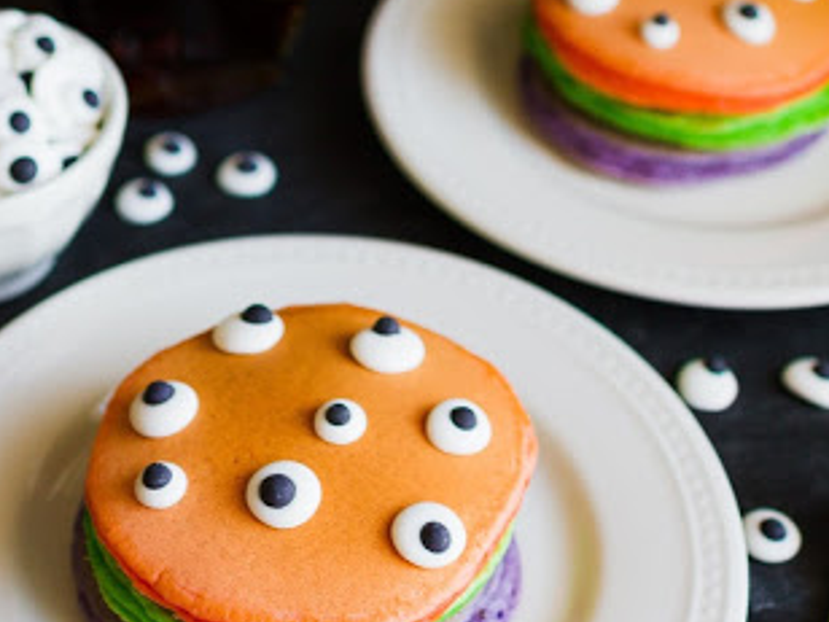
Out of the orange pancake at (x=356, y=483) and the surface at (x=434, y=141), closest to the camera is the orange pancake at (x=356, y=483).
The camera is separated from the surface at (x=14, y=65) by 81.6 cm.
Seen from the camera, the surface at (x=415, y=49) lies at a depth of 91.3 cm.
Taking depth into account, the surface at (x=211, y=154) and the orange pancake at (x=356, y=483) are 23.4 cm apart.
